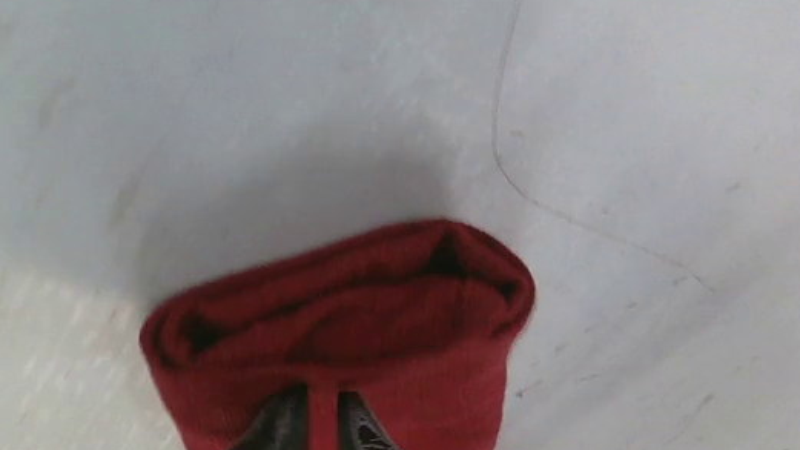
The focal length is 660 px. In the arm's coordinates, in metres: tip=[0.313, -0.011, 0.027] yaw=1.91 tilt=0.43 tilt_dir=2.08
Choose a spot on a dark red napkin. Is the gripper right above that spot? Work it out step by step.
Dark red napkin: pixel (384, 317)
Spot straight below the gripper: (313, 398)
Gap right in the picture: about 0.020 m
Gap up in the picture: about 0.014 m
Picture right, in the arm's axes = (cos(yaw), sin(yaw)) = (cos(1.91), sin(1.91)) = (-0.333, 0.943)
Picture up, in the arm's axes = (-sin(yaw), cos(yaw)) = (-0.943, -0.333)
Move = gap right * picture right + gap up * picture up = 0.020 * (-0.333, 0.943) + 0.014 * (-0.943, -0.333) = (-0.020, 0.014) m
Goal = tip + move = (0.313, -0.011) + (-0.020, 0.014) = (0.293, 0.003) m
Length of the move = sqrt((-0.020)^2 + 0.014^2) = 0.024 m
Lined up (within 0.02 m)? 0.024 >= 0.02, so no
